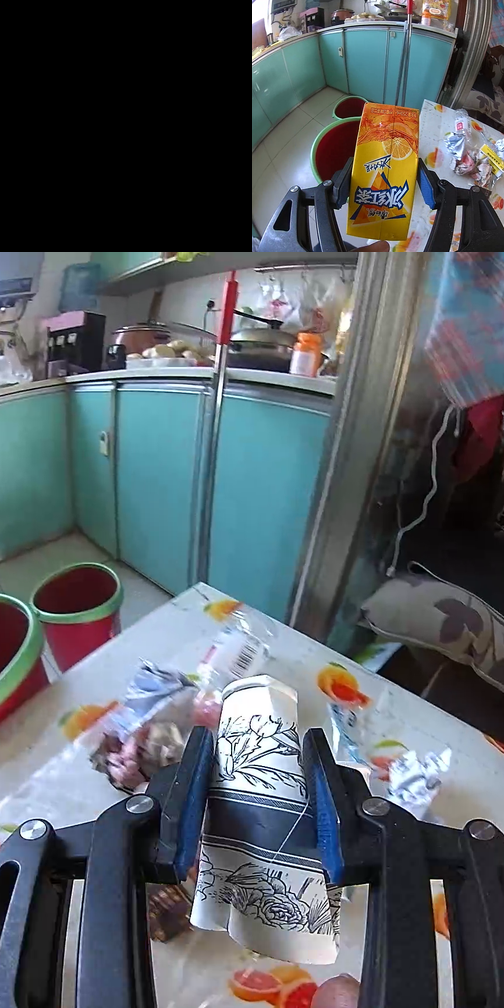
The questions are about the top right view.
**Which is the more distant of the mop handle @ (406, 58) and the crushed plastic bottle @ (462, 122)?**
mop handle

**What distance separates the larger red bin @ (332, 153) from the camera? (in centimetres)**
36

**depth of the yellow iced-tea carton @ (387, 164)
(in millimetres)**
94

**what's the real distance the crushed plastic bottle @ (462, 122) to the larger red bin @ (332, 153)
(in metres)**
0.44

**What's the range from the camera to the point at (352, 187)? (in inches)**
3

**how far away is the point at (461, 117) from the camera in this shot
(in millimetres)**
332

